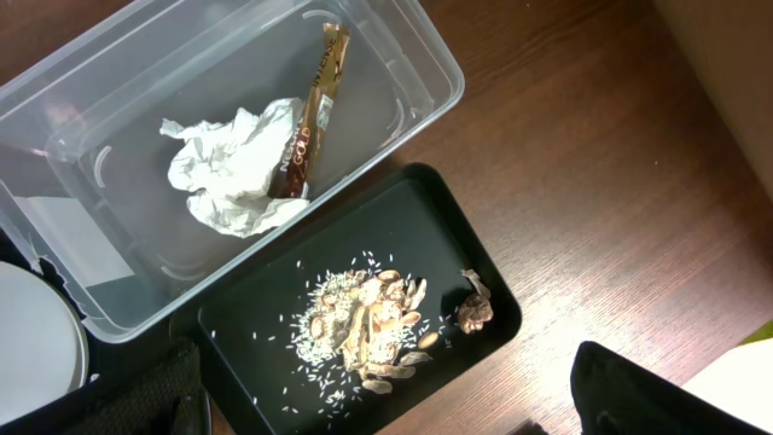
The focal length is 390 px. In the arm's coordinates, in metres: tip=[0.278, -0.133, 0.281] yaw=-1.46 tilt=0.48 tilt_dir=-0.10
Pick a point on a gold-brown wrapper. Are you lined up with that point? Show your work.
Gold-brown wrapper: at (304, 144)
Where the gripper would land: (352, 265)
Offset right in the picture ≈ -0.042 m
Offset up in the picture ≈ 0.107 m
Picture right, in the arm's axes = (cos(yaw), sin(yaw)) = (cos(-1.46), sin(-1.46)) = (0.111, -0.994)
Picture up, in the arm's axes = (-sin(yaw), cos(yaw)) = (0.994, 0.111)
Move = offset right * picture right + offset up * picture up = -0.042 * (0.111, -0.994) + 0.107 * (0.994, 0.111) = (0.102, 0.054) m
Goal = tip + move = (0.278, -0.133) + (0.102, 0.054) = (0.380, -0.079) m
Distance to move = sqrt(0.102^2 + 0.054^2) = 0.115 m
Lined up (within 0.02 m)? 0.115 >= 0.02, so no
